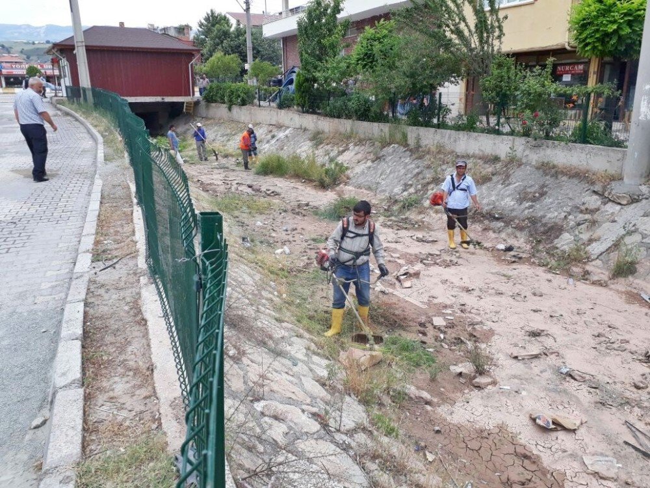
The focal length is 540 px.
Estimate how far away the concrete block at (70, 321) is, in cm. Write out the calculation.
Opposite edges: (73, 302), (71, 340)
Physical size ≈ 31.9 cm
Size in the image = sqrt((73 - 71)^2 + (340 - 302)^2) = 38 px
Distance from the camera = focal length * physical size / size in the image = 540 * 31.9 / 38 = 453.3 cm
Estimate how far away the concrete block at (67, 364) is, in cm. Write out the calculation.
Opposite edges: (67, 340), (67, 386)
Physical size ≈ 33.0 cm
Size in the image = 386 - 340 = 46 px
Distance from the camera = focal length * physical size / size in the image = 540 * 33.0 / 46 = 387.4 cm
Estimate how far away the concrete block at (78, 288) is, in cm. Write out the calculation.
Opposite edges: (80, 275), (75, 302)
Physical size ≈ 27.2 cm
Size in the image = sqrt((80 - 75)^2 + (302 - 275)^2) = 27 px
Distance from the camera = focal length * physical size / size in the image = 540 * 27.2 / 27 = 544.0 cm
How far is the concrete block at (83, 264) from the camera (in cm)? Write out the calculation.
Opposite edges: (85, 253), (81, 272)
Physical size ≈ 22.7 cm
Size in the image = sqrt((85 - 81)^2 + (272 - 253)^2) = 19 px
Distance from the camera = focal length * physical size / size in the image = 540 * 22.7 / 19 = 645.2 cm
